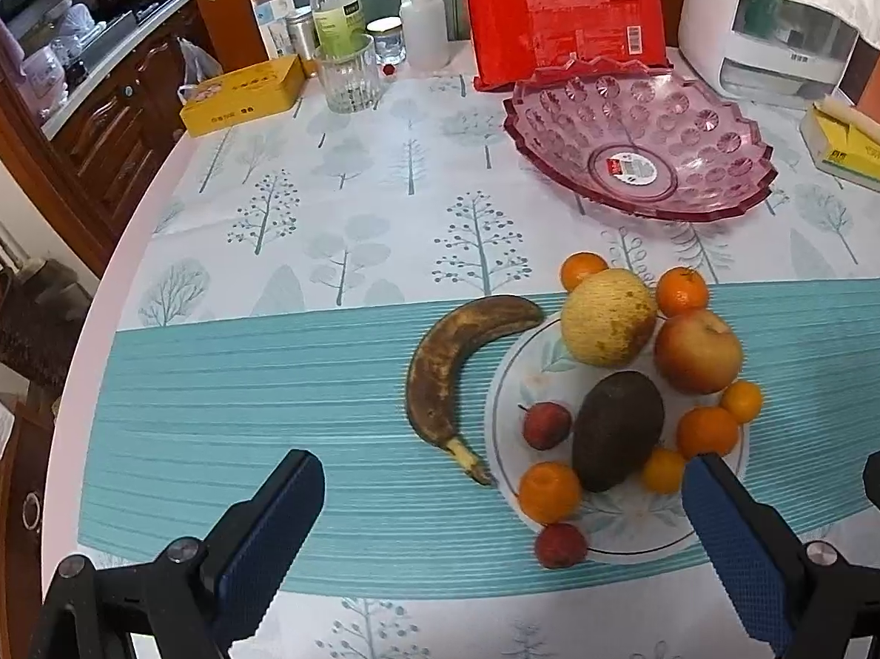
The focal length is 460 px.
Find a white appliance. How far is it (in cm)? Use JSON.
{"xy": [778, 7], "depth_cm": 40.4}
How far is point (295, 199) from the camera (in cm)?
44.5
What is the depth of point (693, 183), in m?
0.43
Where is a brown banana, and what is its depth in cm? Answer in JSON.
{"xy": [482, 320], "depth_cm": 33.5}
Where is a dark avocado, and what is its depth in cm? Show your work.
Pixel: (621, 414)
Edges: (599, 491), (634, 371)
Apparent size = sqrt((634 - 599)**2 + (491 - 371)**2) = 125 px
Actual size ~ 8.2 cm
Depth = focal length * actual size / apparent size = 460 * 8.2 / 125 = 30.2 cm
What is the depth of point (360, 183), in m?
0.45
